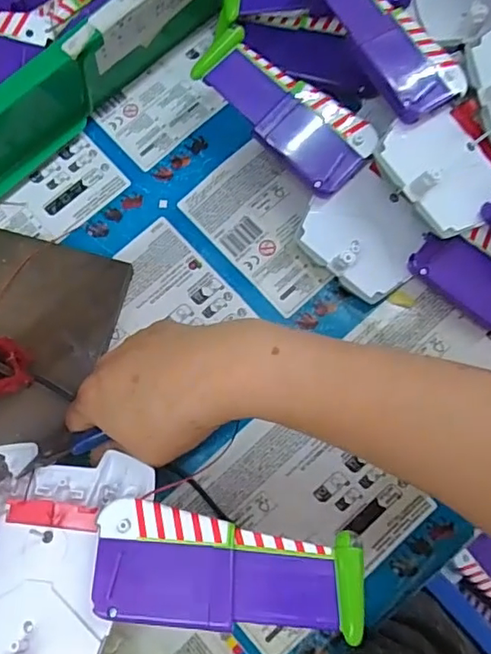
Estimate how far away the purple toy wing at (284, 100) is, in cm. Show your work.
Edge pixels: (215, 37), (358, 171)
Actual size ≈ 12.2 cm
Size in the image = √((358 - 215)² + (171 - 37)²) = 196 px
Focal length ≈ 560 px
Depth = focal length × actual size / size in the image = 560 × 12.2 / 196 = 34.9 cm
